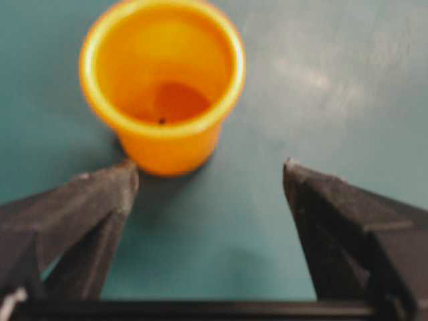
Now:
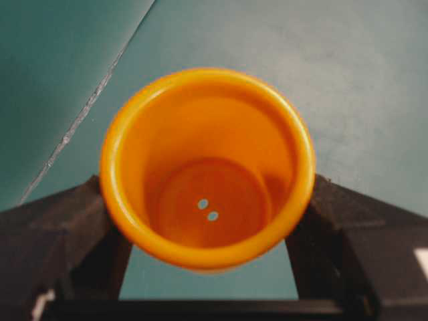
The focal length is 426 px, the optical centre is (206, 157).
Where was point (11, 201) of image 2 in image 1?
out of view
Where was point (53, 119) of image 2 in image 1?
out of view
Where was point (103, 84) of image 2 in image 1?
out of view
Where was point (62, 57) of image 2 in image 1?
out of view
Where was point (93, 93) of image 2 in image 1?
out of view
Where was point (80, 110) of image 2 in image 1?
out of view
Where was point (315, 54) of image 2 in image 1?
out of view
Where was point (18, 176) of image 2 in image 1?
out of view
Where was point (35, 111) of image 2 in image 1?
out of view
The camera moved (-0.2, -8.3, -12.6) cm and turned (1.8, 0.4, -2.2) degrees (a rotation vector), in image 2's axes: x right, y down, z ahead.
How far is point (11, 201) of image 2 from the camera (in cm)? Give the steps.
Match in image 1: out of view, so can't triangulate
Depth by eye ≈ 35.5 cm
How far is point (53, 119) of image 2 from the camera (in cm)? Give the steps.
Match in image 1: out of view, so can't triangulate
Depth by eye ≈ 38.4 cm
